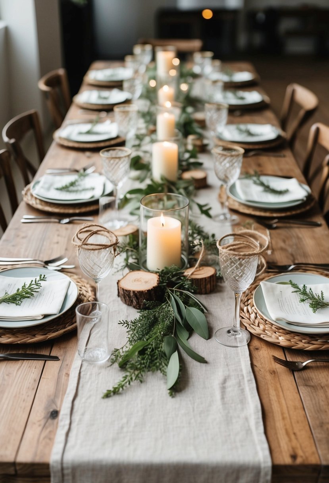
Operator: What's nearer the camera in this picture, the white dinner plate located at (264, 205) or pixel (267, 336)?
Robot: Pixel (267, 336)
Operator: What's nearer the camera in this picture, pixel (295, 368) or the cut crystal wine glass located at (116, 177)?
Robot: Pixel (295, 368)
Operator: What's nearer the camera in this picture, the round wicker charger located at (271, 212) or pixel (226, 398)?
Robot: Pixel (226, 398)
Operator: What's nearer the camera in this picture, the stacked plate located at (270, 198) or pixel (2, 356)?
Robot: Pixel (2, 356)
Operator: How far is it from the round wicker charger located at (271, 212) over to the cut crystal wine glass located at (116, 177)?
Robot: 49.0 centimeters
